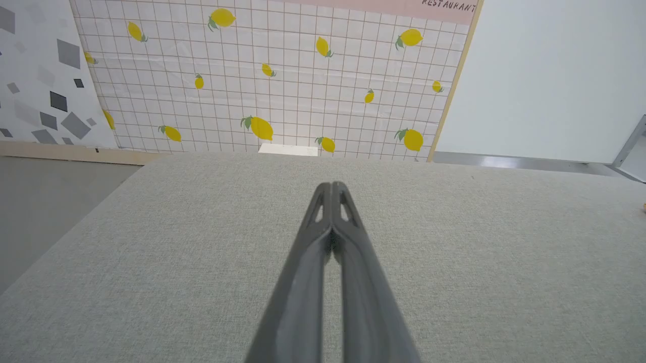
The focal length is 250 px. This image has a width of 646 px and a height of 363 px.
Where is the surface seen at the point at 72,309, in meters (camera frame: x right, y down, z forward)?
(-0.213, 0.118, 0.197)

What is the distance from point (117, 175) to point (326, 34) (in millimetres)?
985

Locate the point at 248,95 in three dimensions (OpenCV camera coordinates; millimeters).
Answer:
(-262, -277, 879)

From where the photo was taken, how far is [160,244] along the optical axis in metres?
0.260

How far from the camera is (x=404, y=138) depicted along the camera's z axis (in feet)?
3.209

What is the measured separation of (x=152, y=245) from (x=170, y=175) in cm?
15.8

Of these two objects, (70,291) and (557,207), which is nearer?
(70,291)

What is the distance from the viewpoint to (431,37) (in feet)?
2.606

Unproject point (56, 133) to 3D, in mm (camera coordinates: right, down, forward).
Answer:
(-1071, -157, 942)

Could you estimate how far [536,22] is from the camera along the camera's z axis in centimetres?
92.4

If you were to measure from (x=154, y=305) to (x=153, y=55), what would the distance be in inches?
34.80

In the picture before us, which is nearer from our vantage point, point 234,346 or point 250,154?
point 234,346

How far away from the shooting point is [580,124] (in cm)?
115.5

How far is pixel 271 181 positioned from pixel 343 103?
0.615 metres

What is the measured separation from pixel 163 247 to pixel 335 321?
0.193 meters

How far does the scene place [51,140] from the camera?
963mm

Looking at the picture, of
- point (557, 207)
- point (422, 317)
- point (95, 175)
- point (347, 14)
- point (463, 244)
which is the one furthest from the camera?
point (95, 175)

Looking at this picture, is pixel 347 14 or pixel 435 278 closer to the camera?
pixel 435 278

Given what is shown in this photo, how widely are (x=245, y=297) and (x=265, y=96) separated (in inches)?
30.80

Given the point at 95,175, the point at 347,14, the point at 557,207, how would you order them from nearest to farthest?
the point at 557,207, the point at 347,14, the point at 95,175

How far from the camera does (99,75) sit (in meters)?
0.828

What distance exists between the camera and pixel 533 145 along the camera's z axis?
1.211 meters

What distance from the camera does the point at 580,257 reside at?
275mm
